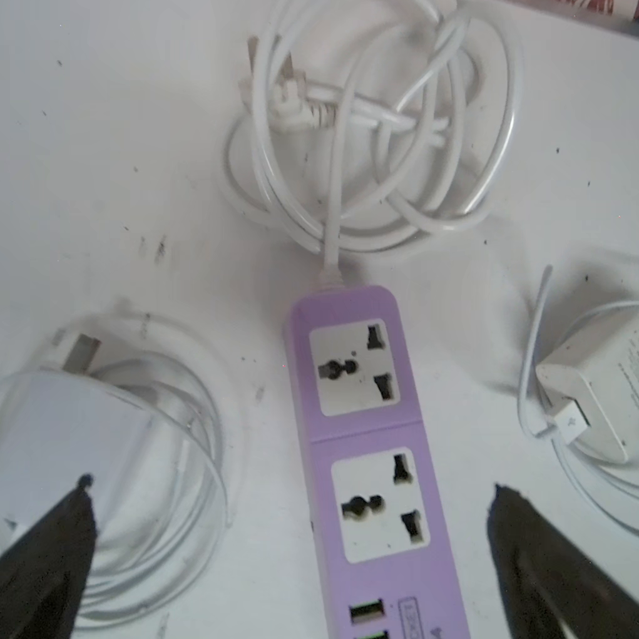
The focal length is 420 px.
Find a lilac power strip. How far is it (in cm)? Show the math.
Location: (392, 594)
Endpoints: (308, 486), (431, 465)
Span in pixels = sqrt((431 - 308)^2 + (486 - 465)^2) = 125 px
Physical span: about 5.1 cm
Depth = focal length * physical span / span in pixels = 420 * 5.1 / 125 = 17.1 cm
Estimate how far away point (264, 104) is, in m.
0.20
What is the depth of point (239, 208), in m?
0.22
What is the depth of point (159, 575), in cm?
17.9
